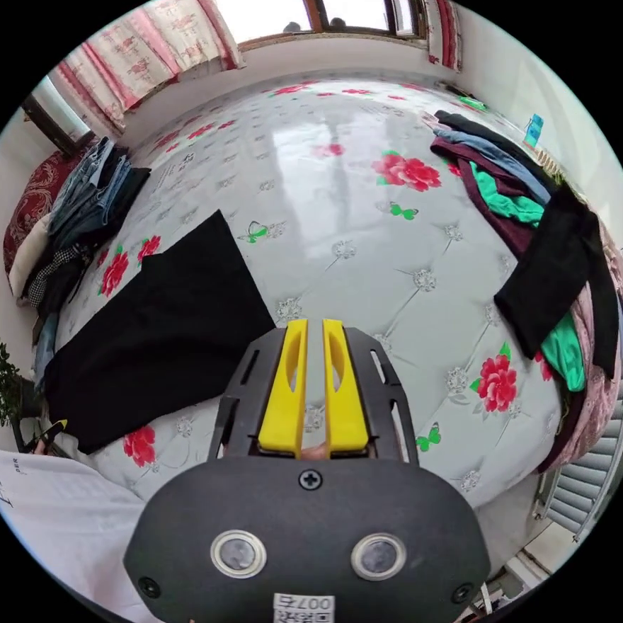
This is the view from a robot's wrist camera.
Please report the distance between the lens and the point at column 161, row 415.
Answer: ~29.7 cm
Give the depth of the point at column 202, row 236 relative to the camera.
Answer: ~42.0 cm
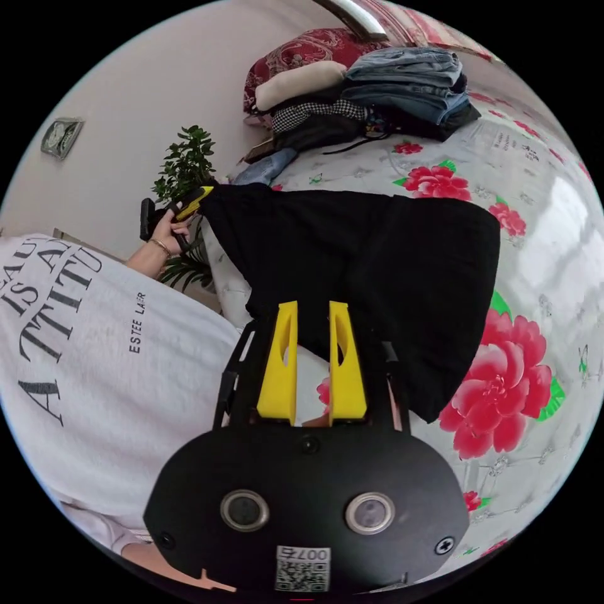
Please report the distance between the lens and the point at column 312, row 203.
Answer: ~49.3 cm
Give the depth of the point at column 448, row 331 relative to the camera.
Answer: ~23.2 cm
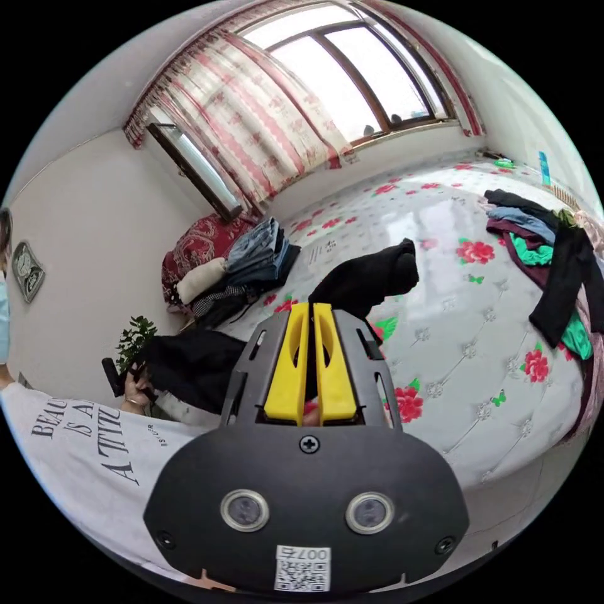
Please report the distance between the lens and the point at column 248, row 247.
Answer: ~110.6 cm
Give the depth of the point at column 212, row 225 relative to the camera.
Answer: ~185.8 cm
